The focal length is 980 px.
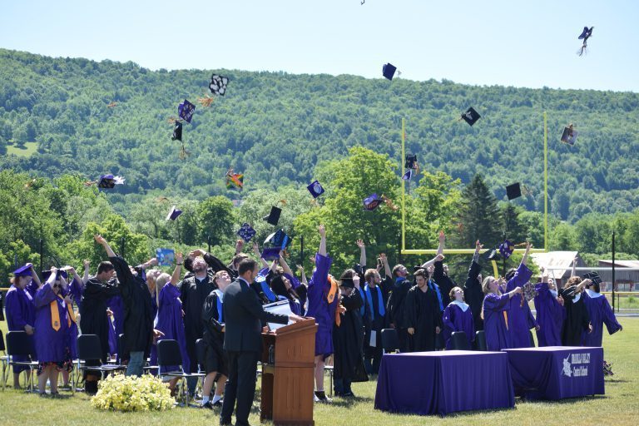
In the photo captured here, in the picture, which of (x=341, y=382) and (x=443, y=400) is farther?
(x=341, y=382)

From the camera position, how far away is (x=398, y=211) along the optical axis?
54781 millimetres

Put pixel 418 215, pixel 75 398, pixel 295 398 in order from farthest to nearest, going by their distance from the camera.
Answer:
pixel 418 215, pixel 75 398, pixel 295 398

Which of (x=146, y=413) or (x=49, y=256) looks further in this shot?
(x=49, y=256)

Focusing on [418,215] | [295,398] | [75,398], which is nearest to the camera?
[295,398]

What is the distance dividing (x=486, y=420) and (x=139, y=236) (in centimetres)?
6473

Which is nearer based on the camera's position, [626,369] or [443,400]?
[443,400]

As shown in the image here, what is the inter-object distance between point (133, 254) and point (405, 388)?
2435 inches

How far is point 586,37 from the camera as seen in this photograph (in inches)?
921

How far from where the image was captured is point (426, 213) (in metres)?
62.6

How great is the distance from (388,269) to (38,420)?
26.5ft

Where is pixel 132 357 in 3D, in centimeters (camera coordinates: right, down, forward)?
(-245, 189, 1278)

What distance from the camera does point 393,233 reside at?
54531mm

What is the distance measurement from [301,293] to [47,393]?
3.74m

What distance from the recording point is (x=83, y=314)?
14.4 meters

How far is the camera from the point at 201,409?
39.3ft

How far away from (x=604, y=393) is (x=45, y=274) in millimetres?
8656

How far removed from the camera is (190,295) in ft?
44.2

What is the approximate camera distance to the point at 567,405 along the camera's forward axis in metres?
12.9

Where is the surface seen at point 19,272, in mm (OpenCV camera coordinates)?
(-4386, 870, 14266)

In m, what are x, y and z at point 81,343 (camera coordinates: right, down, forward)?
(-3.20, 1.75, 13.10)

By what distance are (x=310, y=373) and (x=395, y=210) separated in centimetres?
4343

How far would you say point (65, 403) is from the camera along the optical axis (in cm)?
1237
